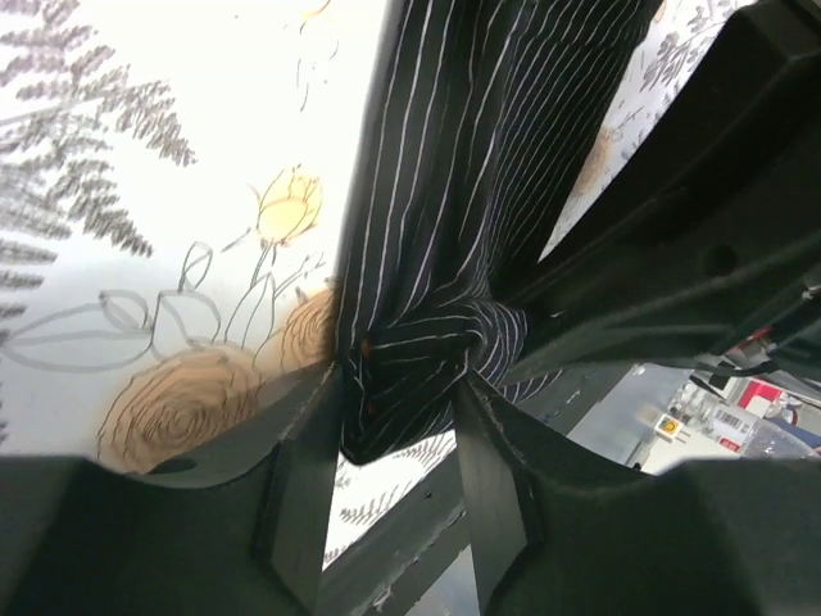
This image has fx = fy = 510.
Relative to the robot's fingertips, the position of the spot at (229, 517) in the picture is lower.
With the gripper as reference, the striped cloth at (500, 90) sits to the right.
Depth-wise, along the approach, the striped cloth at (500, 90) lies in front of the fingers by 44 mm.
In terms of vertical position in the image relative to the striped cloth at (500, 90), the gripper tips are further down.
